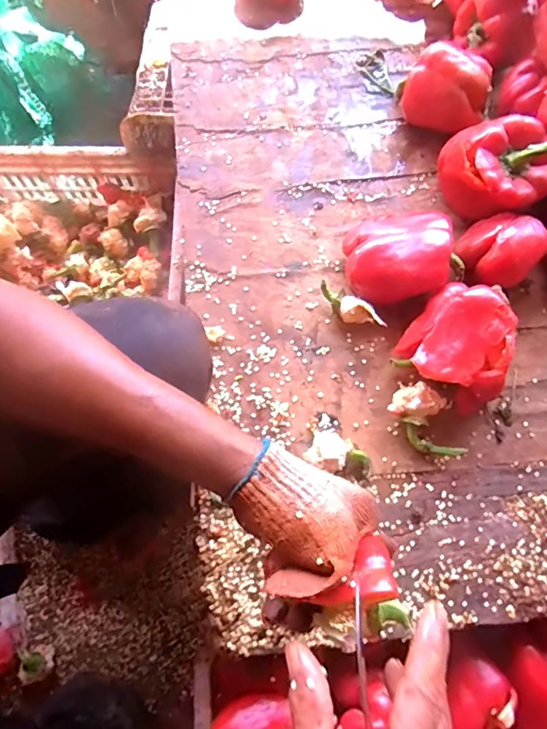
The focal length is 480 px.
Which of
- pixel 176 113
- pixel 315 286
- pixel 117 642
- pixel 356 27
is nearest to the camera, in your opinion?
pixel 315 286

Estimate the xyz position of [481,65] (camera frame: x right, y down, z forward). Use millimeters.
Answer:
(241, -345, 549)

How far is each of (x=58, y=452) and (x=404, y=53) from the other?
671 millimetres

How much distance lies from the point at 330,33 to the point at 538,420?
1.902ft

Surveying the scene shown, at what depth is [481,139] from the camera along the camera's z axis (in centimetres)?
49.1

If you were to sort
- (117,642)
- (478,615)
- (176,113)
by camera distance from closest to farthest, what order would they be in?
1. (478,615)
2. (176,113)
3. (117,642)

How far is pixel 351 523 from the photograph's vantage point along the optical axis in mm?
310

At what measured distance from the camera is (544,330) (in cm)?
52.3

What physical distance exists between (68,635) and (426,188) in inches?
32.77

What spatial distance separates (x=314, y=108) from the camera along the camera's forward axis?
61.2 cm

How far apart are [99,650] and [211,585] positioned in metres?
0.44

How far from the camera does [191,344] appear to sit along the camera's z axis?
0.42 meters

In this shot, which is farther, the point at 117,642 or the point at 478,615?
the point at 117,642

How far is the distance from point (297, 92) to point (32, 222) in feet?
1.38

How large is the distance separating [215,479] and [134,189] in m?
0.57

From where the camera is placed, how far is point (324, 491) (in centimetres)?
31.6

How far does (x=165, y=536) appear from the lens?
782mm

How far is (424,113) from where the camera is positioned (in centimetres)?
56.2

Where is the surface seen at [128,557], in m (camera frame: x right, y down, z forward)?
(-0.236, 0.316, 0.774)

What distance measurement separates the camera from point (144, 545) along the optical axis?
780mm

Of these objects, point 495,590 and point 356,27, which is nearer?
point 495,590

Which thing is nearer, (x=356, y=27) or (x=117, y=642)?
(x=356, y=27)

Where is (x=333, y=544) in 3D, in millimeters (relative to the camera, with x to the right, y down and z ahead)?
(37, 111, 294)
